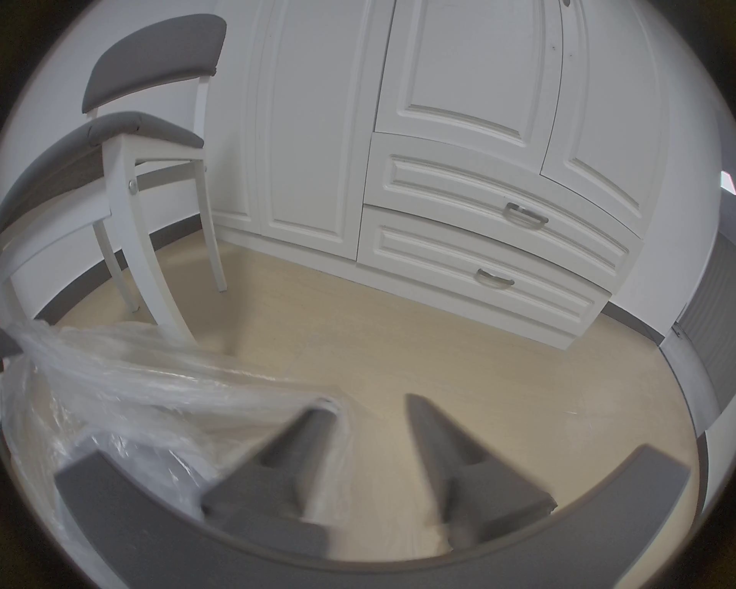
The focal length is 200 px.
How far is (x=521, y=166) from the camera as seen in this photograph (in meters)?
0.323

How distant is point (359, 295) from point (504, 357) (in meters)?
0.465

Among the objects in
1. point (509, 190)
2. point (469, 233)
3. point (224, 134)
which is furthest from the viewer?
point (224, 134)

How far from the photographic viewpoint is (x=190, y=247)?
72.5 centimetres

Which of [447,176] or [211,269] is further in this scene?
[211,269]

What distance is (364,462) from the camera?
0.264 meters

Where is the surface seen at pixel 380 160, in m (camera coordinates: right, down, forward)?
(0.031, -0.324, 0.424)

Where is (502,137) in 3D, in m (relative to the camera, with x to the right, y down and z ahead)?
(0.291, -0.340, 0.307)

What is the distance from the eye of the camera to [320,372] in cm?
39.2

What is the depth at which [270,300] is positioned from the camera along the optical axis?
54.3 cm

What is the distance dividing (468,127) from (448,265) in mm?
344

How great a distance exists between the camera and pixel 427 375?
1.367ft

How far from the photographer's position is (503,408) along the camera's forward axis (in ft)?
1.158

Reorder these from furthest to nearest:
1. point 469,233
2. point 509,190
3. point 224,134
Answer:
point 224,134
point 469,233
point 509,190

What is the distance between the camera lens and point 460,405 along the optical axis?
0.361 meters

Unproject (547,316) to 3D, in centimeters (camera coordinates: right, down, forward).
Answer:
(54.1, 6.3, 47.2)

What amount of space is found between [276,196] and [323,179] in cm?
19.3

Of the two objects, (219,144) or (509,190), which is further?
(219,144)

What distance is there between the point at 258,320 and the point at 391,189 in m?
0.473

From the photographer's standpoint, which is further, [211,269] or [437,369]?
[211,269]

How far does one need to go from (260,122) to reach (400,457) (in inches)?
35.78

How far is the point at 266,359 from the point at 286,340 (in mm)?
66

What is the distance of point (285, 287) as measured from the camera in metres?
0.601
